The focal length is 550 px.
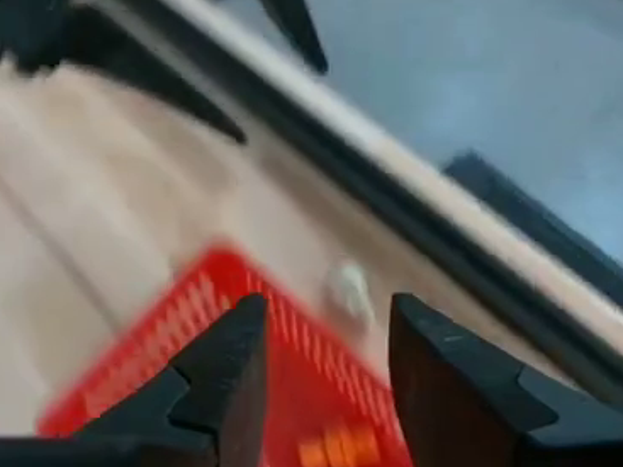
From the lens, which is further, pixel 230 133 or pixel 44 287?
pixel 44 287

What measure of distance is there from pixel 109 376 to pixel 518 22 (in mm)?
1373

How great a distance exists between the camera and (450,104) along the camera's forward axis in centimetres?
128.1

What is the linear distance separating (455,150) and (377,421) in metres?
1.06

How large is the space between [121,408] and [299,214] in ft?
0.78

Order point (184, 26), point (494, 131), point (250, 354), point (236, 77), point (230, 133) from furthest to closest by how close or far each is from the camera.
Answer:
point (494, 131) > point (184, 26) > point (236, 77) > point (230, 133) > point (250, 354)

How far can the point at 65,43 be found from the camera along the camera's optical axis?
0.16 metres

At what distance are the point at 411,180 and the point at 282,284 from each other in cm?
8.6

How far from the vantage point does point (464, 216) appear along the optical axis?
0.926 feet

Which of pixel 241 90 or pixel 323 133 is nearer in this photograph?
pixel 323 133

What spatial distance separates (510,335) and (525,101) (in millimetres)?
1126

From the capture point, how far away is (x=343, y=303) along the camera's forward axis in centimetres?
27.9

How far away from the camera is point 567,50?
1.30m

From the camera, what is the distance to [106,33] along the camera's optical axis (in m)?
0.17

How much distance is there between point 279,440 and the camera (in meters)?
0.26

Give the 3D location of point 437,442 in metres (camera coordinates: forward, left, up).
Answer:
(0.083, -0.019, -0.031)

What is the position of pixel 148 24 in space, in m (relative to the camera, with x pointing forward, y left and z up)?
(0.356, 0.106, 0.136)

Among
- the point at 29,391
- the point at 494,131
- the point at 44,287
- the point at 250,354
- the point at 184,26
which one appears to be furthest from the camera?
the point at 494,131

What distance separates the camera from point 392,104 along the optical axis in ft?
4.26

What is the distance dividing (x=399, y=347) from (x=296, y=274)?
192 millimetres

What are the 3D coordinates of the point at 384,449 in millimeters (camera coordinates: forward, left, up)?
(248, -32, -96)

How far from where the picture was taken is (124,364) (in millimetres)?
236

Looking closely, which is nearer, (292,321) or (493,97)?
(292,321)
